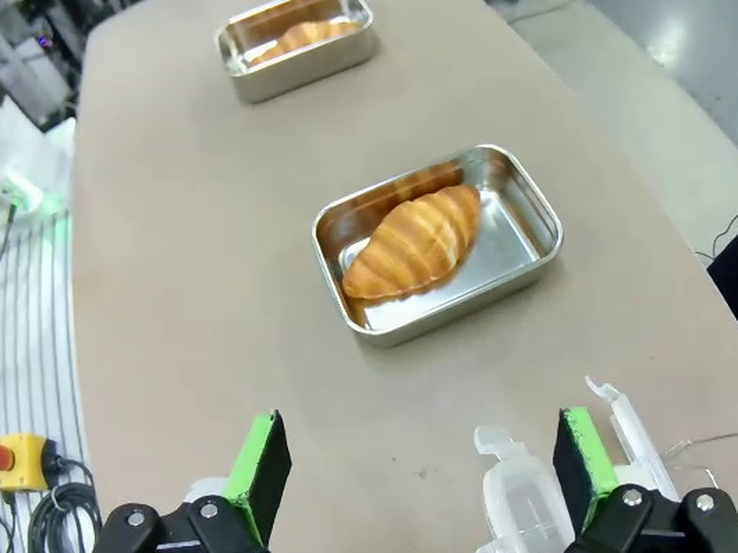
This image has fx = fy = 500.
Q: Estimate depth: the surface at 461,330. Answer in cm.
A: 41.0 cm
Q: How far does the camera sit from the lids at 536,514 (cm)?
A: 33.2 cm
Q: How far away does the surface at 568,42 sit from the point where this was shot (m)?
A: 1.782 m
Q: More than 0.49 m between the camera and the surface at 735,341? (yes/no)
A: no
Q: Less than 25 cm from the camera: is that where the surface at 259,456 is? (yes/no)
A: yes
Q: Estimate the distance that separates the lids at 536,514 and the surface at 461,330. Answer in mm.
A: 160 mm
